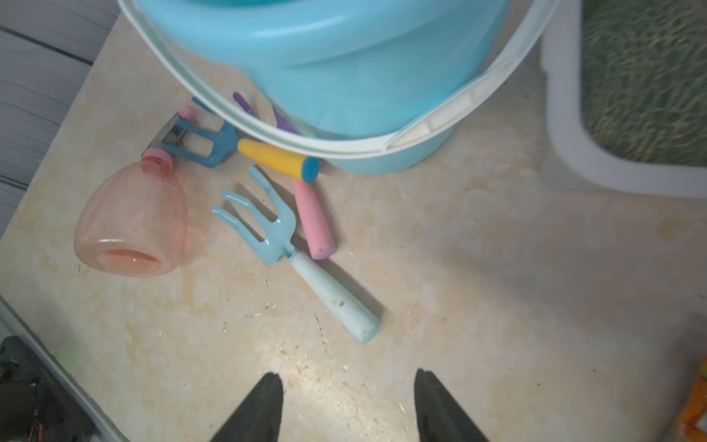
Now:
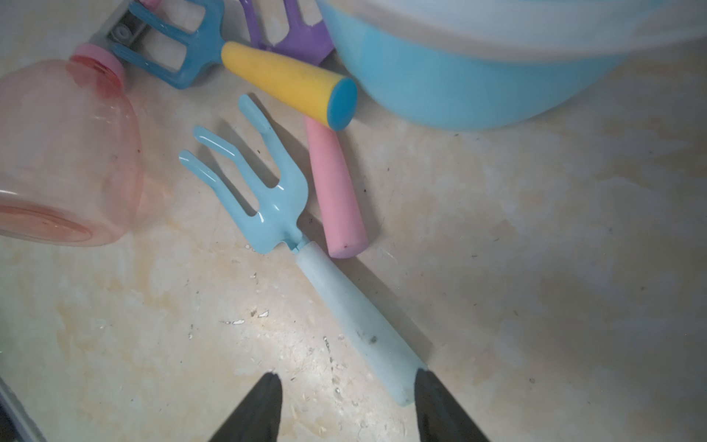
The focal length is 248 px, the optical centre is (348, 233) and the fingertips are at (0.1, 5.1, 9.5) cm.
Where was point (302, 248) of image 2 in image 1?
[295, 255]
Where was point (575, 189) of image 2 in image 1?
[454, 198]
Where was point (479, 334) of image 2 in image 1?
[410, 295]
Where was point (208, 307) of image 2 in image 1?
[235, 308]
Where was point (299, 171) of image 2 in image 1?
[289, 209]
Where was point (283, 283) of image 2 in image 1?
[285, 283]
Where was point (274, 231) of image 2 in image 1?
[277, 249]
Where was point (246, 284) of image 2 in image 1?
[260, 288]
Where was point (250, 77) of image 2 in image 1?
[255, 157]
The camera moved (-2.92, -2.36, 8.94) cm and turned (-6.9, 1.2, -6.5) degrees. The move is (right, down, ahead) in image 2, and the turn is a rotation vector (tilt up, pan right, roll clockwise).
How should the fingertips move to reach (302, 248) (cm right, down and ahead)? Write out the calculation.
Match in image 1: (295, 255)
Lens distortion: small, but non-square pixels can throw off triangulation
Depth by eye ~ 15.3 cm
Right of the camera = (x - centre x) * depth / focal length = (302 - 348) * 15.3 / 248 = -2.8 cm
Down from the camera = (y - centre y) * depth / focal length = (248 - 233) * 15.3 / 248 = 0.9 cm
From the fingertips = (right, down, depth) - fingertips = (-2.8, 0.9, 15.3) - (0.1, 5.1, 9.5) = (-2.9, -4.2, 5.8) cm
Would closing now pinch that exact spot? no
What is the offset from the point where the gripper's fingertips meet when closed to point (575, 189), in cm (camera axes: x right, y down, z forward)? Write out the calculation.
Match in image 1: (454, 198)
Lens distortion: small
Without the rotation = (454, 198) rotated by (6.9, -1.2, 6.5) degrees = (455, 180)
Parallax in x = 455 - 575 = -120 px
Pixels from centre = 455 - 348 = 107 px
Depth = (focal length * move right - pixels from centre * move ahead) / parallax = (248 * (-2.92) - 107 * 8.94) / (-120) = (-724.16 - 956.58) / (-120) = -1680.74 / (-120) = 14.0 cm
Right of the camera = (x - centre x) * depth / focal length = (575 - 348) * 14.0 / 248 = 12.8 cm
Down from the camera = (y - centre y) * depth / focal length = (189 - 233) * 14.0 / 248 = -2.5 cm
From the fingertips = (right, down, depth) - fingertips = (12.8, -2.5, 14.0) - (0.1, 5.1, 9.5) = (12.7, -7.6, 4.5) cm
Would closing now pinch that exact spot? no
